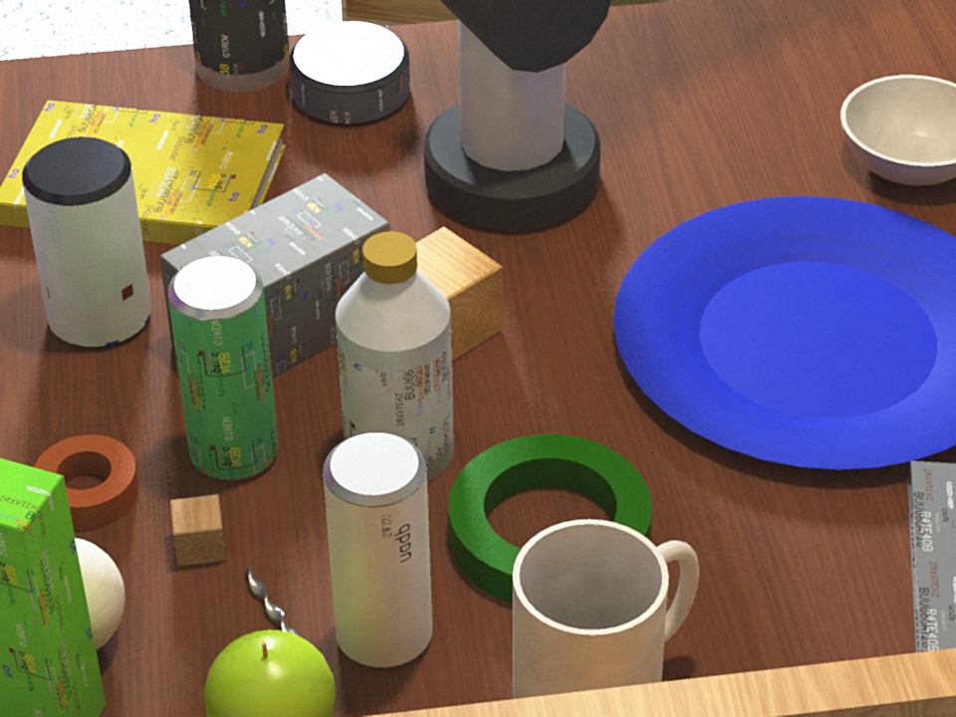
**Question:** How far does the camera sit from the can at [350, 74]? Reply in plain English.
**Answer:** From the viewpoint of this photo, the can at [350, 74] is 161 cm away.

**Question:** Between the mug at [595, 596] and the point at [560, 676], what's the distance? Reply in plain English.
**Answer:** The real-world distance between the mug at [595, 596] and the point at [560, 676] is approximately 8 cm.

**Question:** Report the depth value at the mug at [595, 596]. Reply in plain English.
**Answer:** The mug at [595, 596] is at a depth of 122 cm.

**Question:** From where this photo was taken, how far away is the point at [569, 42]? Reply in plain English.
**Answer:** The point at [569, 42] lies at roughly 146 cm from the camera.

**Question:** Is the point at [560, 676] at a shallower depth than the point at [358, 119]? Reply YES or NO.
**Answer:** YES.

